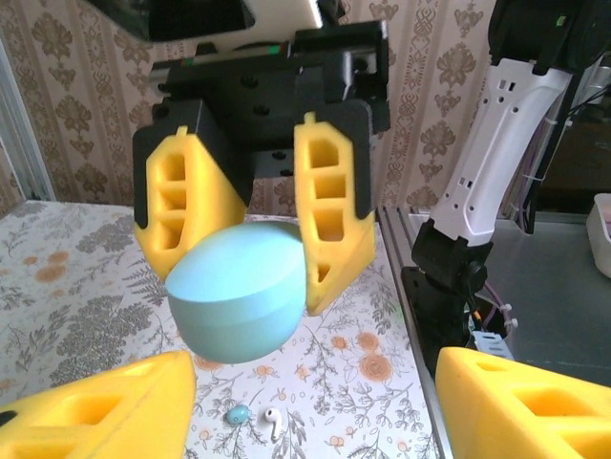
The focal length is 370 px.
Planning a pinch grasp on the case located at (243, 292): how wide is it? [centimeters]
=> 3.9 cm
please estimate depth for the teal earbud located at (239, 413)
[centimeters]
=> 38.4 cm
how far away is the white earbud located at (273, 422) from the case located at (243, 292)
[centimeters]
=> 34.9 cm
